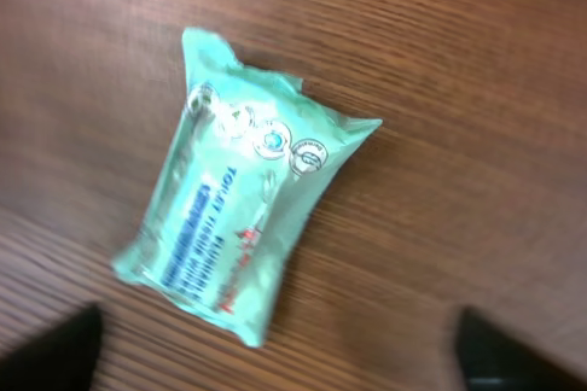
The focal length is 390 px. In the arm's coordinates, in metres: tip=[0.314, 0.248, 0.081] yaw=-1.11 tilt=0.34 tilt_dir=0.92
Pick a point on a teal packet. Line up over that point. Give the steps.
Teal packet: at (262, 147)
Where the gripper would land: (310, 228)
Gap right in the image ≈ -0.015 m
Gap up in the image ≈ 0.040 m
Image right, in the arm's axes = (cos(yaw), sin(yaw)) = (cos(-1.11), sin(-1.11)) = (0.445, -0.896)
Image up, in the arm's axes = (-sin(yaw), cos(yaw)) = (0.896, 0.445)
Move = gap right · image right + gap up · image up = -0.015 · (0.445, -0.896) + 0.040 · (0.896, 0.445) = (0.029, 0.031) m
Target = tip + move = (0.314, 0.248) + (0.029, 0.031) = (0.343, 0.279) m
Distance to move = √(0.029² + 0.031²) = 0.042 m
Lined up to begin with (within 0.02 m)? 0.042 ≥ 0.02, so no
